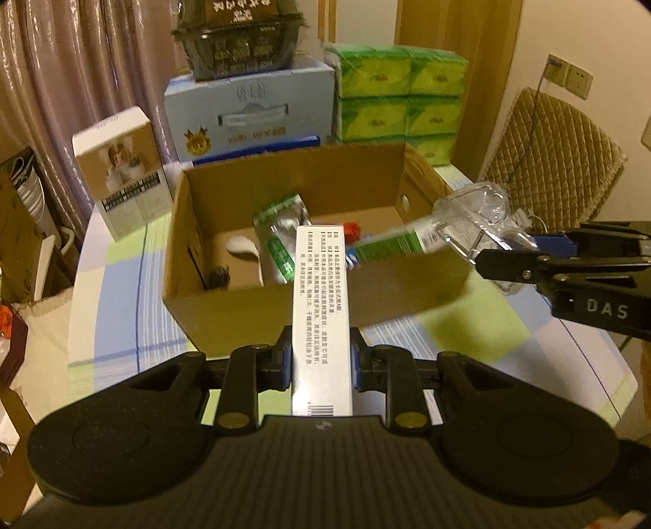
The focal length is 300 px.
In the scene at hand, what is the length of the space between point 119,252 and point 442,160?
26.03 inches

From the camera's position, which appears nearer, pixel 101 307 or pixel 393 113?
pixel 101 307

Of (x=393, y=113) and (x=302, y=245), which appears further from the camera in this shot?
(x=393, y=113)

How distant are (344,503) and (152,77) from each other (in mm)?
1422

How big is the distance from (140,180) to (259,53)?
27.1cm

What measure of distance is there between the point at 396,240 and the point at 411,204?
17.4 cm

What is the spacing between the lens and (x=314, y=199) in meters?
0.460

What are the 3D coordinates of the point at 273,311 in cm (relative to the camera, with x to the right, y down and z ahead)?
(-4.6, 4.8, 27.9)

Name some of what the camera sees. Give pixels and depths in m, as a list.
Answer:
- table (122, 293): 0.378 m
- long white printed carton (322, 301): 0.136 m
- silver-green foil pouch (281, 240): 0.353 m
- white spoon (244, 248): 0.412 m
- open brown cardboard box (252, 309): 0.269 m

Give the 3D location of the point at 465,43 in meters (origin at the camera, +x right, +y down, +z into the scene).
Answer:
(0.399, -0.608, 0.619)

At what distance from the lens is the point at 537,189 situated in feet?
2.511

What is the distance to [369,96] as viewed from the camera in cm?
45.7

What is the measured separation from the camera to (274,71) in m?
0.403

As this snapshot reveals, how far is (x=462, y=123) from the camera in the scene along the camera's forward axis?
84.7 centimetres

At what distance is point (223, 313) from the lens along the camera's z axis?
0.855ft

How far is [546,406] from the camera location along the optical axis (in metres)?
0.053

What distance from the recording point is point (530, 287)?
0.406 metres

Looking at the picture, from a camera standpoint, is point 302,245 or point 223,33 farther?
point 223,33
